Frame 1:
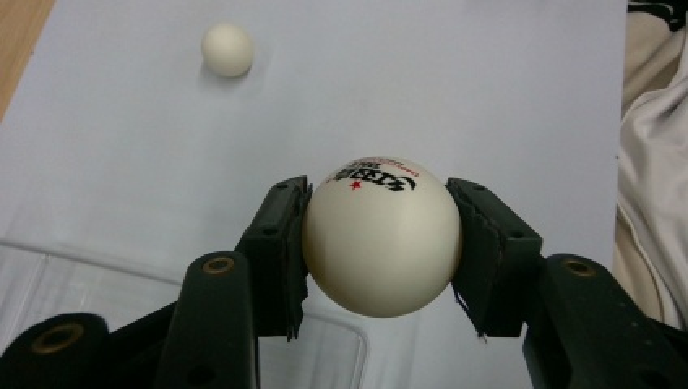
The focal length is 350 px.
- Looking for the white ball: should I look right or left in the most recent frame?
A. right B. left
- B
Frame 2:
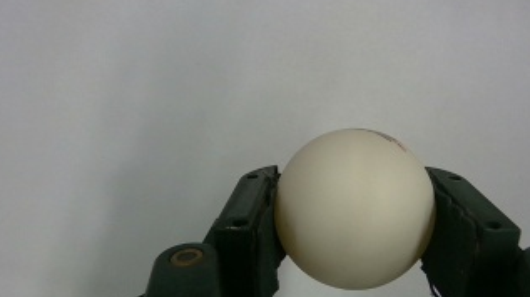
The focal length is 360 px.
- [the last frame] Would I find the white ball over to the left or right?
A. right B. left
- A
